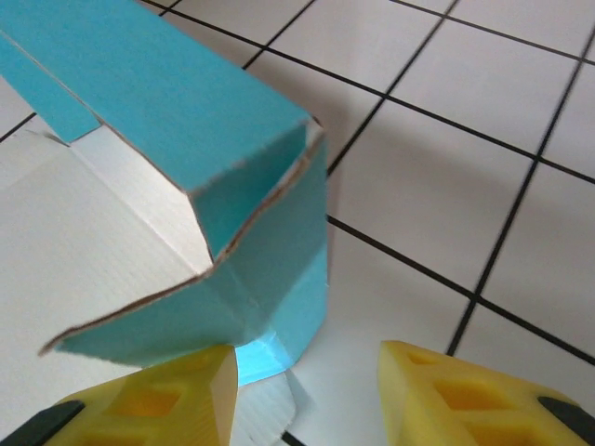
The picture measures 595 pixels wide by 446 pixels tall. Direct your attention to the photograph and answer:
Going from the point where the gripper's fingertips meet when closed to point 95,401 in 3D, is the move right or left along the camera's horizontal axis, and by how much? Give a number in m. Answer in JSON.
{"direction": "left", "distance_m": 0.037}

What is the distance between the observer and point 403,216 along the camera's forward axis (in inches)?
7.95

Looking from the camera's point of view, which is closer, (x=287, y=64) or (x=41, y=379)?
(x=41, y=379)

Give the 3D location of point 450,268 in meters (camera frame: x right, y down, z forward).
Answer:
(0.078, 0.021, 0.186)

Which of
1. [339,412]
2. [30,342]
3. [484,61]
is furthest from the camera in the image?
[484,61]

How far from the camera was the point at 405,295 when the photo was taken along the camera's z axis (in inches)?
7.13

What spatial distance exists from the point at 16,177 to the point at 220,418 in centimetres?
22.9

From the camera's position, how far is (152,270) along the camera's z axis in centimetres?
19.3

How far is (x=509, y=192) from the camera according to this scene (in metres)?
0.206

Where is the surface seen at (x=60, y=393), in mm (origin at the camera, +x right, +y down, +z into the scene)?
(-109, 77, 167)

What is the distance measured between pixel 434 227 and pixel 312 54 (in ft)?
0.516

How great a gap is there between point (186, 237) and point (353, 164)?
10.5cm

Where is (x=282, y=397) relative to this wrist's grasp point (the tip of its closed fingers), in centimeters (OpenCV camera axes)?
(-0.9, 4.1, 6.9)

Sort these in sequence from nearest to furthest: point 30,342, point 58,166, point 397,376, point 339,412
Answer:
1. point 397,376
2. point 339,412
3. point 30,342
4. point 58,166

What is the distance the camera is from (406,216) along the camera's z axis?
0.661 ft

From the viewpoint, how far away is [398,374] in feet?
0.243

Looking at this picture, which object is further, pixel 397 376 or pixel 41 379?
pixel 41 379

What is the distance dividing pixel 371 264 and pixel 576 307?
0.325 ft

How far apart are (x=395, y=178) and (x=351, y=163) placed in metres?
0.027

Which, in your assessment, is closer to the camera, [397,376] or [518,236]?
[397,376]

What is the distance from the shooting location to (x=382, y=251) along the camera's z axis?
7.59 inches

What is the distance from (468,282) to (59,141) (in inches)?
10.34

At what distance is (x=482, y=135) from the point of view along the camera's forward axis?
0.226 meters

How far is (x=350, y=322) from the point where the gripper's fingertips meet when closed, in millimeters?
87

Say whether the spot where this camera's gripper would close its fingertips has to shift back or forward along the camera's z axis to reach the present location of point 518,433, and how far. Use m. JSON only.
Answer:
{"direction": "back", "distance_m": 0.036}

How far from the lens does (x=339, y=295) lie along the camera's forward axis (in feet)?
0.599

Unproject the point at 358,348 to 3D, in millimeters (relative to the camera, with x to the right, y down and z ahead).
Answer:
(28, 57, 170)
